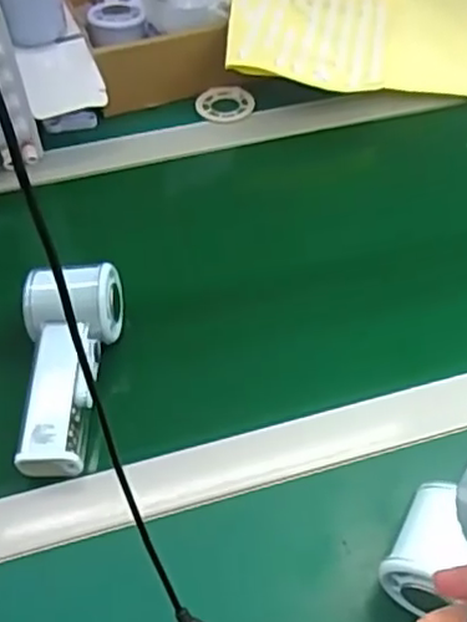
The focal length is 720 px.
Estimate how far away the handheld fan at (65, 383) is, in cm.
48.9
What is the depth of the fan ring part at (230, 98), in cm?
71.5
